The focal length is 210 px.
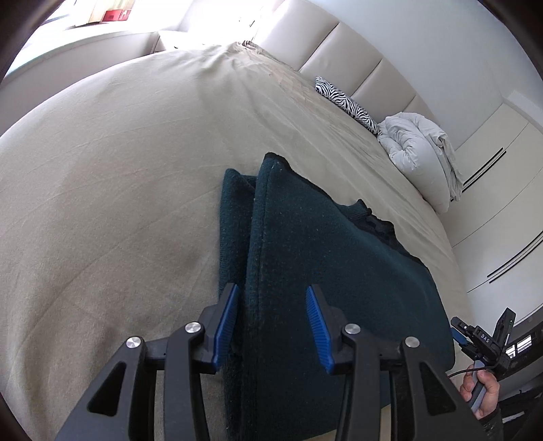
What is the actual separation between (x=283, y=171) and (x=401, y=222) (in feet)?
1.231

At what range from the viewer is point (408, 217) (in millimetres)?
509

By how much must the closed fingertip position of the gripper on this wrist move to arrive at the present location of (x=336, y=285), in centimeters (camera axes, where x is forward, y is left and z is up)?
(3.4, -5.4, -0.8)

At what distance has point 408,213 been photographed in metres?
0.538

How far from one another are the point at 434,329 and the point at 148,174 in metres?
0.451

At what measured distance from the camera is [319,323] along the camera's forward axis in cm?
8.5

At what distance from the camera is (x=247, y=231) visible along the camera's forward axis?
0.146 m

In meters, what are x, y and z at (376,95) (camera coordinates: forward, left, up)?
(1.135, -0.766, 1.018)

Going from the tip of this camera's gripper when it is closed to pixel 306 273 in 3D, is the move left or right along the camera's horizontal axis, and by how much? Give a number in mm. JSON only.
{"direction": "right", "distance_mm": 26}

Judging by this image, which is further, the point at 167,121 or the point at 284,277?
the point at 167,121

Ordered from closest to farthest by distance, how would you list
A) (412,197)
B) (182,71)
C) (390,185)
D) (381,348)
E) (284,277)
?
(381,348)
(284,277)
(182,71)
(390,185)
(412,197)

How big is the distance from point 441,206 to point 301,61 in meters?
1.329

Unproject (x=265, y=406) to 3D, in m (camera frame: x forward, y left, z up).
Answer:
(0.083, 0.004, -0.092)

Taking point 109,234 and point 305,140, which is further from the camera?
point 305,140

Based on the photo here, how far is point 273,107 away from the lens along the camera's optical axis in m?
0.353

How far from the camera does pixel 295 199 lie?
191 mm

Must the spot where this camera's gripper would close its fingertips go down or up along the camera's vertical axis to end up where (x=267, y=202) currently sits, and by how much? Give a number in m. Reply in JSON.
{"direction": "up", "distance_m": 0.060}

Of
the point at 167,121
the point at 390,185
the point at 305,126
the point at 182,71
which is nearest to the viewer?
the point at 167,121

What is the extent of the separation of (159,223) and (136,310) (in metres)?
0.056

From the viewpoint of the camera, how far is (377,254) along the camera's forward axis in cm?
23.3

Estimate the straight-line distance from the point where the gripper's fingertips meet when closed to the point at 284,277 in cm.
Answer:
1.2

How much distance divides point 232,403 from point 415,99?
193.8 cm

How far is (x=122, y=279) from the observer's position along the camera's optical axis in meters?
0.087

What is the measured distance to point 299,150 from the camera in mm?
298

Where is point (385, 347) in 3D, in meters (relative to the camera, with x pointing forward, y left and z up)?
(0.065, -0.046, -0.046)

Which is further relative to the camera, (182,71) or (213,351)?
(182,71)

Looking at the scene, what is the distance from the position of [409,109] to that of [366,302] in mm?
1752
